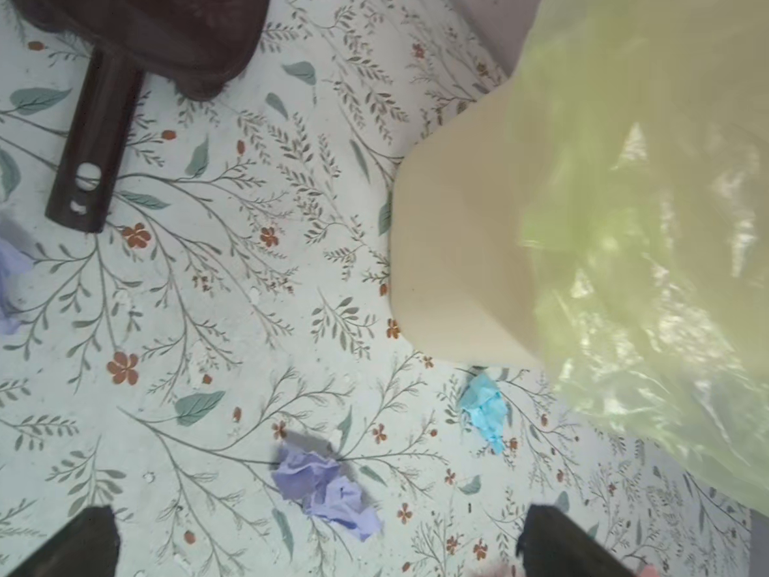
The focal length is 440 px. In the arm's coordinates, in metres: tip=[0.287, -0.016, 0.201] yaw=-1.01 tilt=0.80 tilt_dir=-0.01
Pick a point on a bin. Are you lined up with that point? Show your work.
Bin: at (713, 197)
Going straight down, the gripper lands at: (153, 428)
Offset right in the picture ≈ 0.150 m
Offset up in the picture ≈ 0.088 m
Picture right, in the arm's axes = (cos(yaw), sin(yaw)) = (cos(-1.01), sin(-1.01)) = (0.532, -0.847)
Picture up, in the arm's axes = (-sin(yaw), cos(yaw)) = (0.847, 0.532)
Move = offset right × picture right + offset up × picture up = 0.150 × (0.532, -0.847) + 0.088 × (0.847, 0.532) = (0.154, -0.080) m
New position = tip + move = (0.287, -0.016) + (0.154, -0.080) = (0.441, -0.096) m
Length of the move = √(0.154² + (-0.080)²) = 0.174 m
Lined up (within 0.02 m)? 0.174 ≥ 0.02, so no
